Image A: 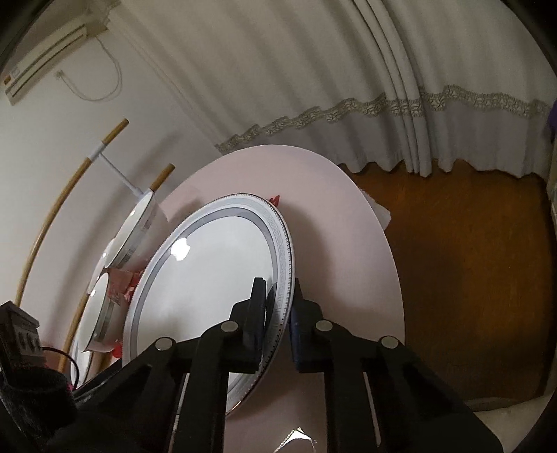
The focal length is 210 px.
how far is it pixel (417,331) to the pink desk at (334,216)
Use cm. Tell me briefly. approx 61.4 cm
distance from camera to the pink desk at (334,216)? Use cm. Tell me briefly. Depth: 14.1 cm.
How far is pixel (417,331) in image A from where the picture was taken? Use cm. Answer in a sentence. It's 48.8 cm away.
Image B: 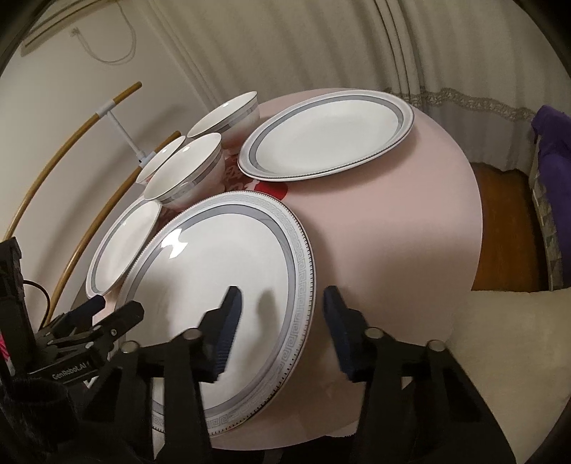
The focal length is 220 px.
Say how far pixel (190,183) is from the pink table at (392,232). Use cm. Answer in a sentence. It's about 17.0 cm.
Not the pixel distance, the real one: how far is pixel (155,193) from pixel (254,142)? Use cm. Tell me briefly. Approximately 12.9 cm.
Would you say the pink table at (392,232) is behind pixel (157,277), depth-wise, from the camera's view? No
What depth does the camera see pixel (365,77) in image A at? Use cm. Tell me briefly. About 60.2 cm from the camera.
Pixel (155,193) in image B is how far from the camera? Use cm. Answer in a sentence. That's 21.9 cm.
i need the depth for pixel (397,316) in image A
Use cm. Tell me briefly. About 8.6 cm from the camera.
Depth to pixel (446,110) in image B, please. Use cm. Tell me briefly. Close to 65.0 cm.
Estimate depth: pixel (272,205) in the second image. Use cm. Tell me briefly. About 15.0 cm.
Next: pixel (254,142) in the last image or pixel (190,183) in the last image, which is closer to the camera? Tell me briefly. Pixel (190,183) in the last image.
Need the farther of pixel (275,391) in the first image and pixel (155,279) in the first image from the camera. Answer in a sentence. Pixel (155,279) in the first image is further away.
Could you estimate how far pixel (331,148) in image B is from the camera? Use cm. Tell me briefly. About 21.0 cm from the camera.
